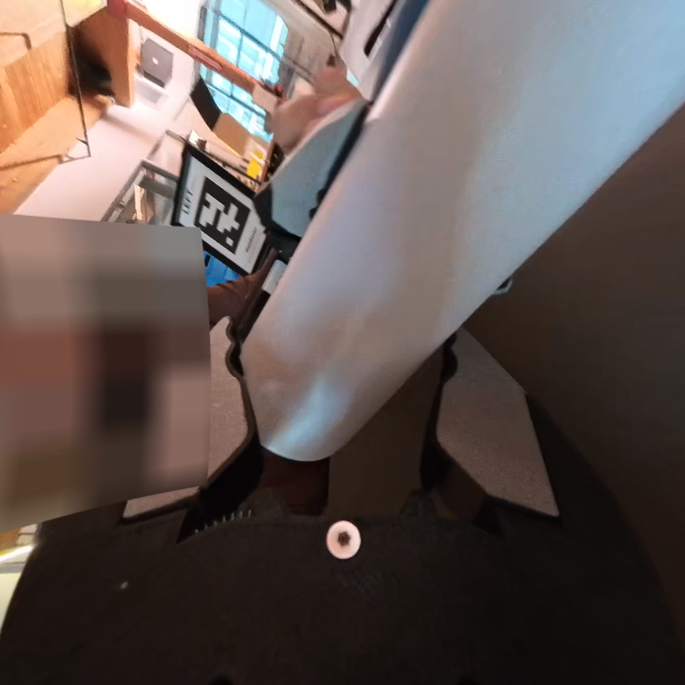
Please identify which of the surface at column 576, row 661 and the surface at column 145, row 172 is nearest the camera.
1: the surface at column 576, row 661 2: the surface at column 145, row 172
1
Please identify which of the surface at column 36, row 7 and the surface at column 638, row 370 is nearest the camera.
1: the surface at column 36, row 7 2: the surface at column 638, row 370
2
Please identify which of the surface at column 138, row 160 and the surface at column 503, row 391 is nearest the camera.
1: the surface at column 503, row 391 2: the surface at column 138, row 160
1
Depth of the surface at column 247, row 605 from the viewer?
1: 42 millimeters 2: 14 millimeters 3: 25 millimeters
1
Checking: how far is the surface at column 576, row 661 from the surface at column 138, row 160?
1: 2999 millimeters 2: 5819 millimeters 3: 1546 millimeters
2
